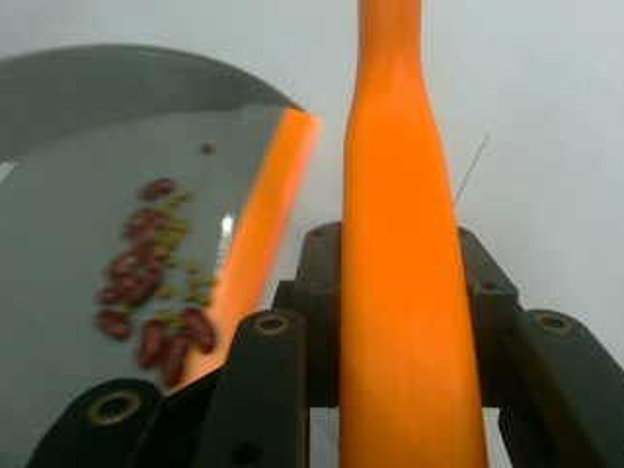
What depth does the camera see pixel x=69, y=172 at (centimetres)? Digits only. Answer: 20
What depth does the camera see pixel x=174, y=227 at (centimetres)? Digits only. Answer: 18
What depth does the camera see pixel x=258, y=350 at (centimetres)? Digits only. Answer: 7
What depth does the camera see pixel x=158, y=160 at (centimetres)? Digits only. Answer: 20
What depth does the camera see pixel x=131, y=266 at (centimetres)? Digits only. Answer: 17
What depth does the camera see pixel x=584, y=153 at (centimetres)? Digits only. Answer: 19
